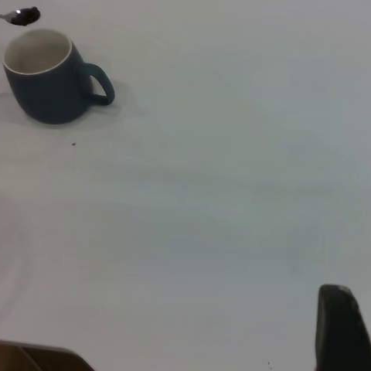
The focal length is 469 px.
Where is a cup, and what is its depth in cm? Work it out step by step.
Position in the image: (48, 76)
Opposite edges: (13, 93), (83, 61)
Size in the image = sqrt((83 - 13)^2 + (93 - 61)^2) = 77 px
Physical size ≈ 9.0 cm
Distance from the camera = focal length * physical size / size in the image = 469 * 9.0 / 77 = 54.8 cm
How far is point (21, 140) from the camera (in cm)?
59.4
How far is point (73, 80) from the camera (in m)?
0.567
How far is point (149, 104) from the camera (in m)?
0.624
